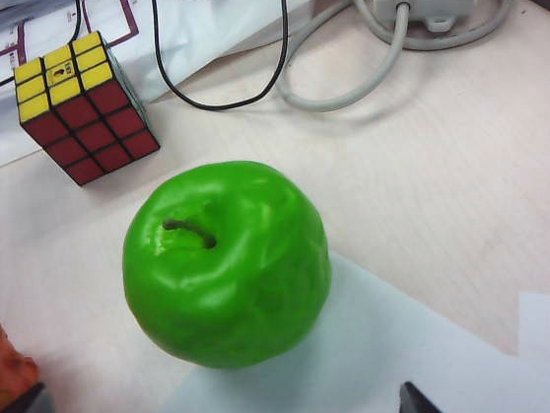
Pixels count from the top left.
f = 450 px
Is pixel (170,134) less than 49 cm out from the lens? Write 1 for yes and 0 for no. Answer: 1
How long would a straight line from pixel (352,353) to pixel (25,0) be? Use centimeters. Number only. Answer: 37.9
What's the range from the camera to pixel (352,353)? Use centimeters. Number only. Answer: 18.7
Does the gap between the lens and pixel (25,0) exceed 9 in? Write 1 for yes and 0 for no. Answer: 1
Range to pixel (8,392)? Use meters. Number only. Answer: 0.166
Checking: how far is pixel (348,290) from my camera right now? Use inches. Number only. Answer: 8.0
